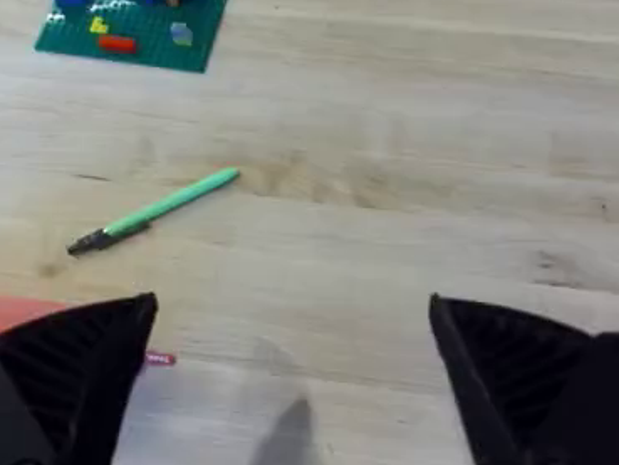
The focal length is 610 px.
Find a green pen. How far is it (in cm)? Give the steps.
Position in the image: (155, 212)
Endpoints: (70, 254), (239, 171)
Size in the image = sqrt((239 - 70)**2 + (254 - 171)**2) = 188 px
Actual size ~ 14.7 cm
Depth = focal length * actual size / size in the image = 610 * 14.7 / 188 = 47.7 cm
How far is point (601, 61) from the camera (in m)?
0.520
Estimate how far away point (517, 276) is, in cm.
45.5
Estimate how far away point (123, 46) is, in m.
0.545
